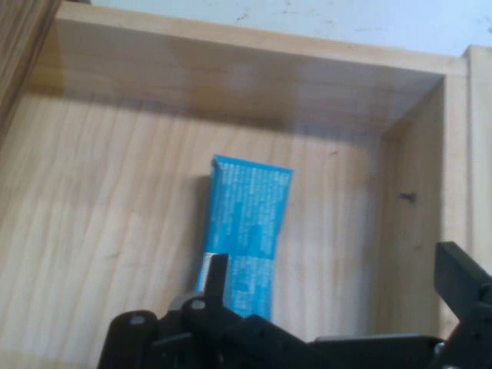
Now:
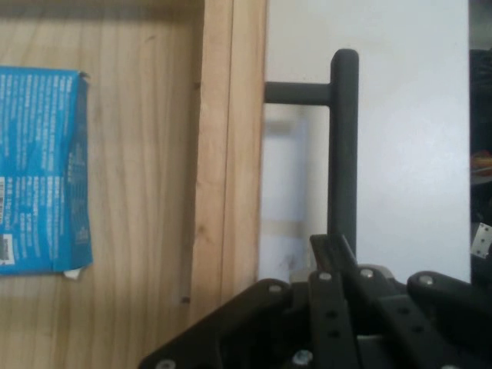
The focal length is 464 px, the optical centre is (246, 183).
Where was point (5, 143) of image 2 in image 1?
[228, 223]
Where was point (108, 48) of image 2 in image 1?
[296, 156]
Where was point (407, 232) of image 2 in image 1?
out of view
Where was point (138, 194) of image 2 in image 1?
[317, 291]
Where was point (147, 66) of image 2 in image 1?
[329, 176]
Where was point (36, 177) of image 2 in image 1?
[256, 257]
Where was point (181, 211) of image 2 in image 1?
[358, 313]
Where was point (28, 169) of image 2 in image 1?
[248, 249]
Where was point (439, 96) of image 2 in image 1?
out of view
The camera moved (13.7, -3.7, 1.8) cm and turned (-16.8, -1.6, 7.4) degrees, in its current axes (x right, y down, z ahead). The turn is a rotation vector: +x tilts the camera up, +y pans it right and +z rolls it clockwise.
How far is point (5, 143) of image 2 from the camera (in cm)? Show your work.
Same point in image 1: (228, 223)
Lens distortion: small
Without the rotation = (228, 223) rotated by (16.8, 1.6, -7.4) degrees = (237, 87)
Disparity in x = 237 - 5 = 232 px
Pixels from centre = 237 - 246 = -9 px
Depth = (focal length · move right - pixels from centre · move ahead) / disparity = (464 · 13.7 - (-9) · 1.8) / 232 = (6356.8 - (-16.2)) / 232 = 6373 / 232 = 27.5 cm
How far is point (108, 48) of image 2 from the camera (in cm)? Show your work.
Same point in image 1: (296, 156)
Lens distortion: small
Without the rotation = (296, 156) rotated by (16.8, 1.6, -7.4) degrees = (300, 5)
Disparity in x = 300 - 108 = 192 px
Pixels from centre = 300 - 246 = 54 px
Depth = (focal length · move right - pixels from centre · move ahead) / disparity = (464 · 13.7 - 54 · 1.8) / 192 = (6356.8 - 97.2) / 192 = 6259.6 / 192 = 32.6 cm
